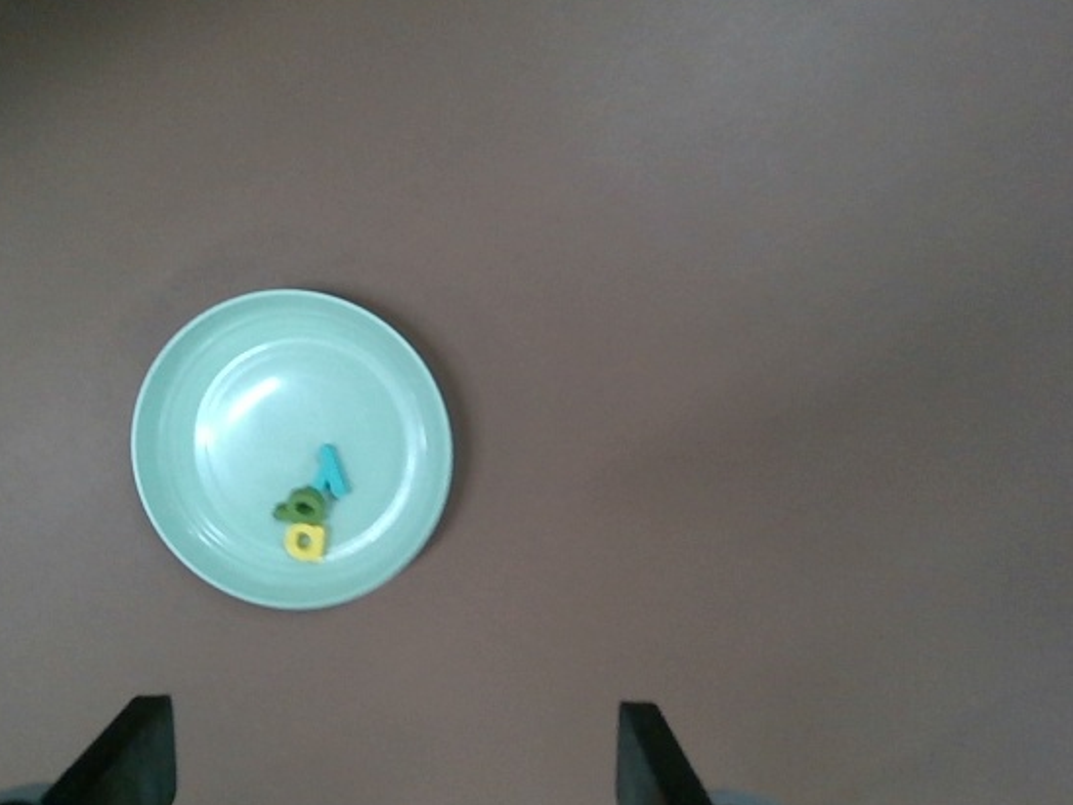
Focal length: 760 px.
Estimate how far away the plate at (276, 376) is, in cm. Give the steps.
Actual span ≈ 19.7 cm
Edge pixels: (131, 449), (450, 449)
Span in the image = 450 - 131 = 319 px
Distance = focal length * actual span / span in the image = 760 * 19.7 / 319 = 46.9 cm
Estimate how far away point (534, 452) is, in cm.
48.2
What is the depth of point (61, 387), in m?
0.49
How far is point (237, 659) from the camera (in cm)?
51.2
